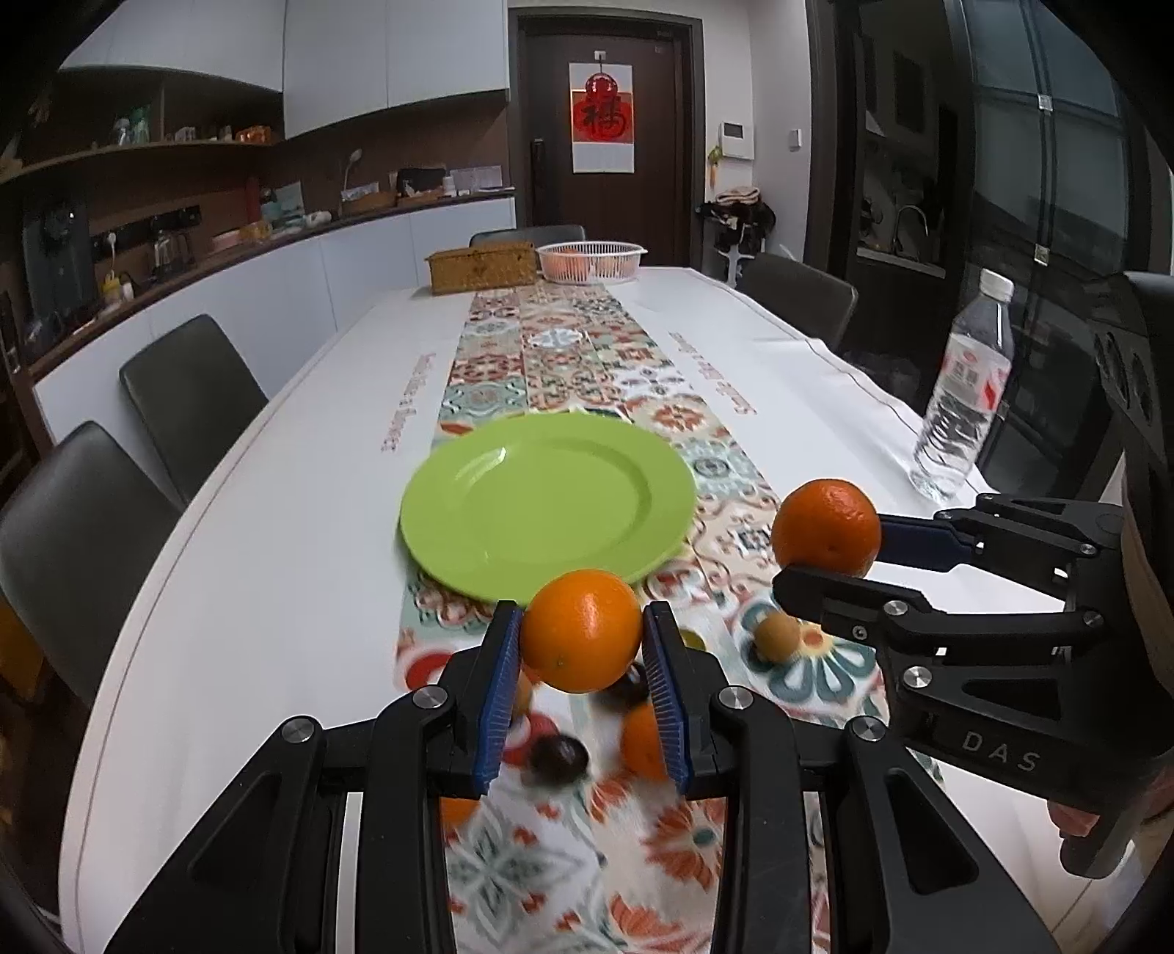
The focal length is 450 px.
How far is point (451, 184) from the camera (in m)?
1.654
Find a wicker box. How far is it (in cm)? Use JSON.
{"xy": [486, 266], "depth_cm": 93.8}
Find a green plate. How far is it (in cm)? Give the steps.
Pixel: (532, 498)
Endpoints: (402, 535), (690, 473)
Size in the image = √((690 − 402)² + (535 − 473)²) = 295 px
True size ≈ 21.6 cm
Depth = focal length × true size ÷ size in the image = 450 × 21.6 ÷ 295 = 32.9 cm
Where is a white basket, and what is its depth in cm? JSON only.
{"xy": [569, 263], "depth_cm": 93.4}
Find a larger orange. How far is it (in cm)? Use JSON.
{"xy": [580, 624], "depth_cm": 10.7}
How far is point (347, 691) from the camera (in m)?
0.222
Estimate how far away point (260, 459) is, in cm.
42.9
